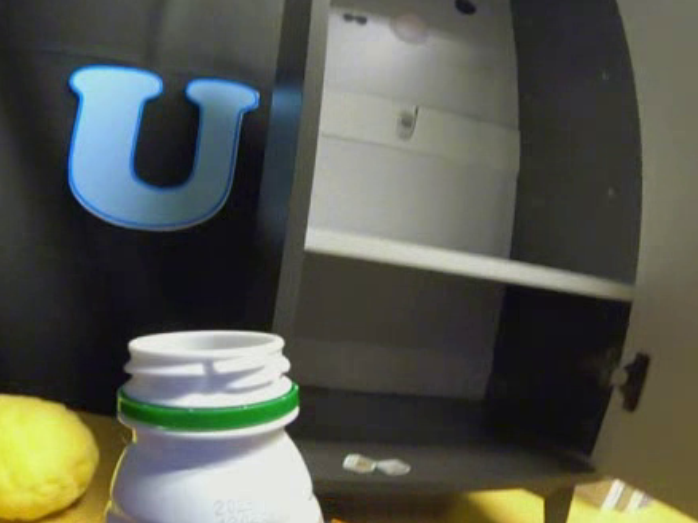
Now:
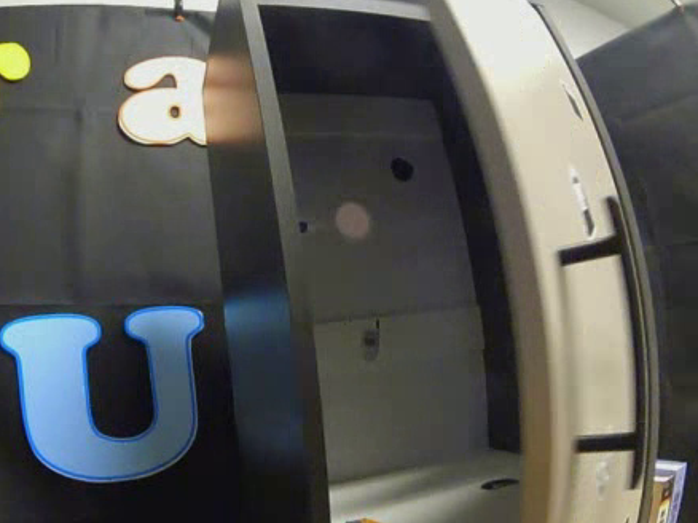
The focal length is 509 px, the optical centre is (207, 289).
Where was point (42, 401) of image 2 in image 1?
[91, 138]
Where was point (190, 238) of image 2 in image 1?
[259, 35]
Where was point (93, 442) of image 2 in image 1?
[127, 185]
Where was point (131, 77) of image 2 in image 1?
out of view
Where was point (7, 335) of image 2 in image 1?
[77, 78]
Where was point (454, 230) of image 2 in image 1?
[505, 63]
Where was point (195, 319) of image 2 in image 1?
[250, 98]
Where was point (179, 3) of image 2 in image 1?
out of view
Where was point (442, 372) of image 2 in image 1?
[468, 178]
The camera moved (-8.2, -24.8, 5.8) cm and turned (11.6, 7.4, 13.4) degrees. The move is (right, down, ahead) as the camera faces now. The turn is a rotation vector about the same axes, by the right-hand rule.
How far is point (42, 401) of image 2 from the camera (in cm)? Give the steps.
Same point in image 1: (91, 138)
Lens distortion: too large to triangulate
Depth ≈ 74.4 cm
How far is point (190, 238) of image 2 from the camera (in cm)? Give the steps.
Same point in image 1: (259, 35)
Lens distortion: too large to triangulate
Depth ≈ 86.1 cm
